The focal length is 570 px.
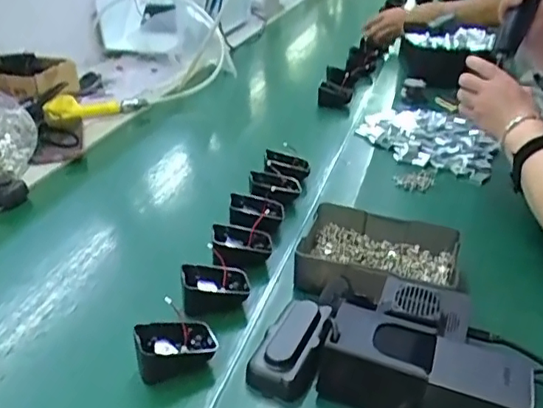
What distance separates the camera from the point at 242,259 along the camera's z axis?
2.073 feet

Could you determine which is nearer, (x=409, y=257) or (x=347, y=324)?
(x=347, y=324)

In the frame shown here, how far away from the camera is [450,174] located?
0.871m

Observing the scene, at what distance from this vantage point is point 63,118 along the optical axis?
1.051m

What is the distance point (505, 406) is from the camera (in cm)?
41.0

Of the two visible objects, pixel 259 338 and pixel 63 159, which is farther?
pixel 63 159

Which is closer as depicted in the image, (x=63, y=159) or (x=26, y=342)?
(x=26, y=342)

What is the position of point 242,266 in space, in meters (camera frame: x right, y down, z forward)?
(-0.031, 0.067, 0.616)

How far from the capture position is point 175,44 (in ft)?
4.821

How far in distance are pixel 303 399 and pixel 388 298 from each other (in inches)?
4.50

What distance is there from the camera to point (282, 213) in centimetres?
72.5

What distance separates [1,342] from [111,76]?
93.9 centimetres

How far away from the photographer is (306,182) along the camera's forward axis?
0.848m

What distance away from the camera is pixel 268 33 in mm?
1749

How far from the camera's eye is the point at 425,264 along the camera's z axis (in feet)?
2.017

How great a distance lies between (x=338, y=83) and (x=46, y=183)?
58.0 centimetres

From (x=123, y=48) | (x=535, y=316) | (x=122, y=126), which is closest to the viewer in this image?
(x=535, y=316)

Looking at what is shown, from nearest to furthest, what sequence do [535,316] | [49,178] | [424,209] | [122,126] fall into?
[535,316] < [424,209] < [49,178] < [122,126]

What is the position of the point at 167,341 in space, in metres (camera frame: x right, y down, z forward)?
(-0.093, 0.122, 0.509)

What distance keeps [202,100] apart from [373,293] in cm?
87.5

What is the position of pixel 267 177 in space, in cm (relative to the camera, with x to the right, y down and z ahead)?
(-0.5, -3.6, 77.2)

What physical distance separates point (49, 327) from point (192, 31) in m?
1.059

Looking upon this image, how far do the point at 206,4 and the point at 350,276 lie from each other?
3.487 feet
